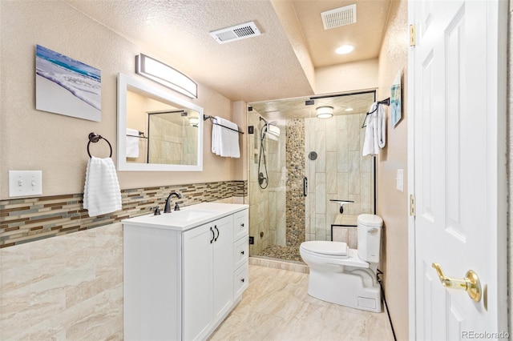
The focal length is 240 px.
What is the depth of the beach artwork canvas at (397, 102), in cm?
153.3
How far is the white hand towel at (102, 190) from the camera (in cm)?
145.1
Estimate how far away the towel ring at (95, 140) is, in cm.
148.2
